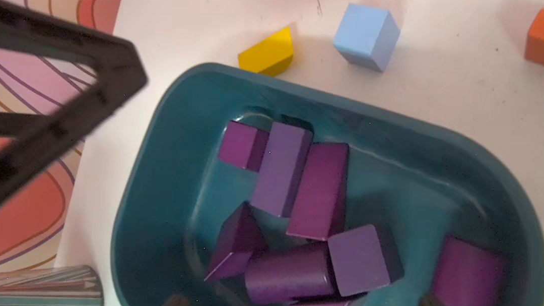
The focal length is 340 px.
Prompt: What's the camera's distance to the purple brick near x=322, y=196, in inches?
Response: 8.7 in

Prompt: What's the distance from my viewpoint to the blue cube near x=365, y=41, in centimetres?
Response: 22.1 cm

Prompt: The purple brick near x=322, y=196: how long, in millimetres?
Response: 61 mm

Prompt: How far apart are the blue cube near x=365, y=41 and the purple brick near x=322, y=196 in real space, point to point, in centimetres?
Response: 9.9 cm

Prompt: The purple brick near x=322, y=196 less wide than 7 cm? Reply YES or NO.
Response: YES

